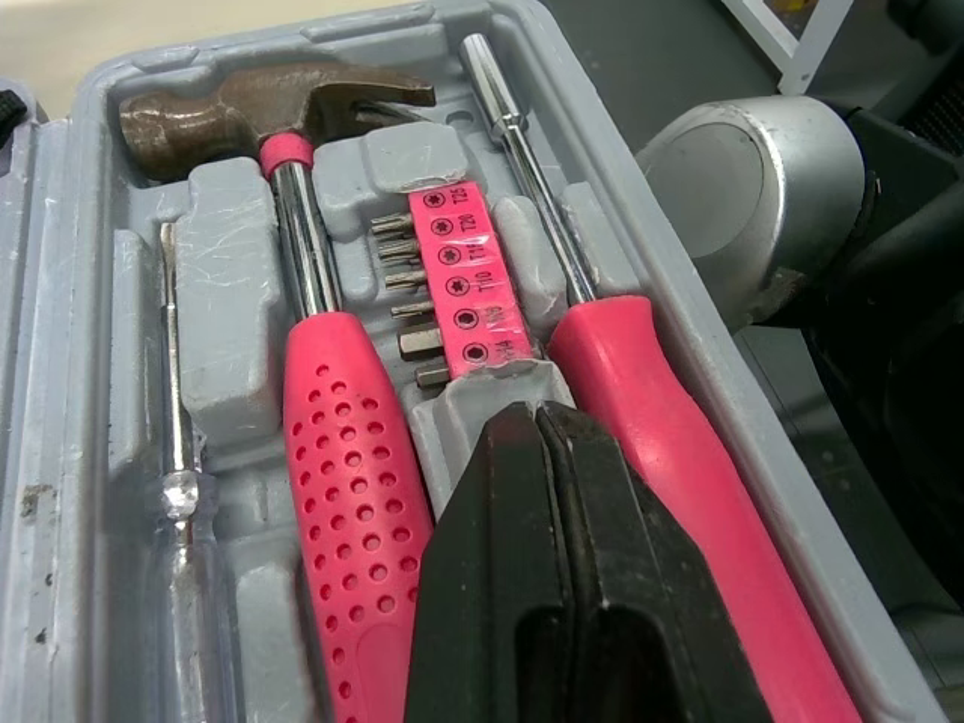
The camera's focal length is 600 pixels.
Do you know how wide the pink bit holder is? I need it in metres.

0.016 m

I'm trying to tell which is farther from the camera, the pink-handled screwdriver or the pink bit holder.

the pink bit holder

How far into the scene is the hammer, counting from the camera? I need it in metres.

0.096 m

